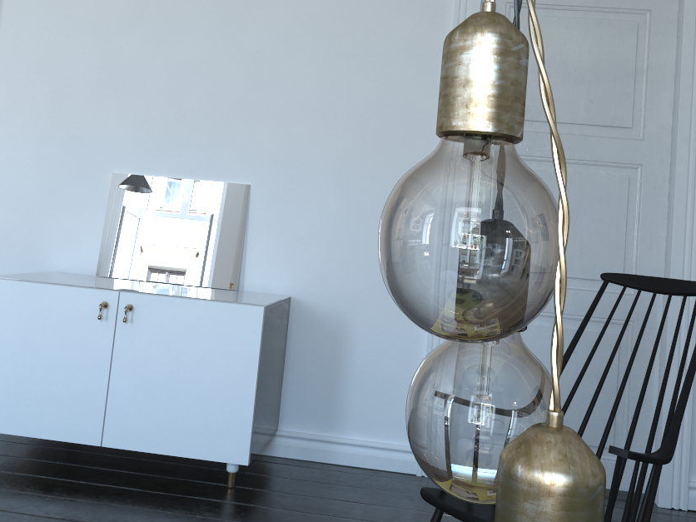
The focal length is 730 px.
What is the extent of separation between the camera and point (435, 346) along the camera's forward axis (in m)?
3.41

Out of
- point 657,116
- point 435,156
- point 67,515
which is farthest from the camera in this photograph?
point 657,116

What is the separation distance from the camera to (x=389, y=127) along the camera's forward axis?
135 inches

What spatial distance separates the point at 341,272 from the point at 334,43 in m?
1.10

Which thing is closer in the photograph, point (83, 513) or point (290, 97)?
point (83, 513)

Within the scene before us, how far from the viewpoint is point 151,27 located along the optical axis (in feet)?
11.7

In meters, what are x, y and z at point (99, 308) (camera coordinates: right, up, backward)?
(-0.99, -0.19, -2.99)

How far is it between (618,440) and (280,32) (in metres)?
2.46

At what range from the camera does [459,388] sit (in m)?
0.34

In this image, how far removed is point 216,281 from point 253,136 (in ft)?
2.35

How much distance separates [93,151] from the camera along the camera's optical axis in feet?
11.8

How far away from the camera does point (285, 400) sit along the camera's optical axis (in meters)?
3.53

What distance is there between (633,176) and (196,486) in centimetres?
233

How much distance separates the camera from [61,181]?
3.63 m

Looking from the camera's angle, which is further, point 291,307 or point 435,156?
point 291,307

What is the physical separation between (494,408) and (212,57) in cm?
345

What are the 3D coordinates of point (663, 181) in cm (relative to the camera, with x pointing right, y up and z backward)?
(146, 36, -334)

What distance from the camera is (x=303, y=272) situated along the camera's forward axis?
138 inches

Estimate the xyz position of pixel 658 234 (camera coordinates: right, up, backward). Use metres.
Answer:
(1.43, 0.12, -3.36)

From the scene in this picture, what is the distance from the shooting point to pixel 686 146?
3252 millimetres

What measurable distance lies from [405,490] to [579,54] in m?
2.12

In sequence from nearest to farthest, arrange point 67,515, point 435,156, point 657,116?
point 435,156 < point 67,515 < point 657,116
